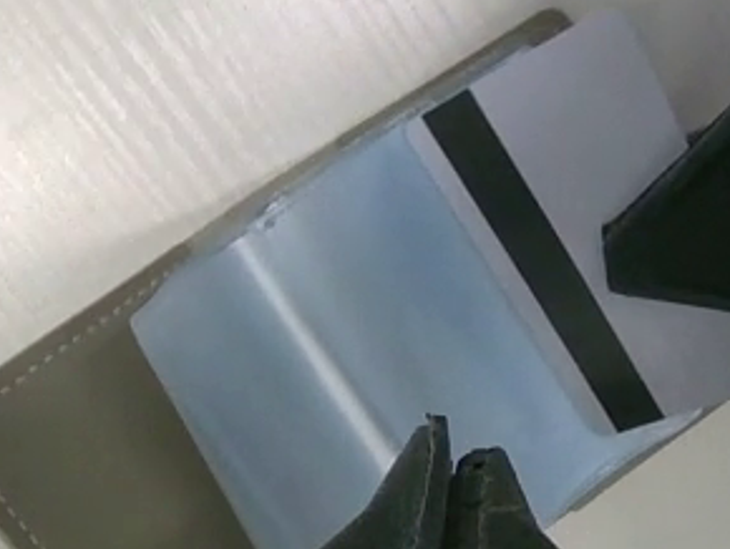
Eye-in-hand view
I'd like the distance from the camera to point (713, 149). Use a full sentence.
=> The distance from the camera to point (713, 149) is 171 millimeters.
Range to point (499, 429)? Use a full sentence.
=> Seen from the camera, point (499, 429) lies at a depth of 223 millimeters.
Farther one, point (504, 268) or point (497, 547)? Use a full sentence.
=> Looking at point (504, 268) and point (497, 547), the one further back is point (504, 268).
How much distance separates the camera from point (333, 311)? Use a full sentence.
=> Seen from the camera, point (333, 311) lies at a depth of 217 millimeters.
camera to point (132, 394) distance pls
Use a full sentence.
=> Relative to the camera, point (132, 394) sits at a depth of 216 millimeters.
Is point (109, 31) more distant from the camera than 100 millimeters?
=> Yep
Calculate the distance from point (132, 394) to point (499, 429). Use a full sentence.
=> Going straight from point (132, 394) to point (499, 429) covers 80 millimeters.
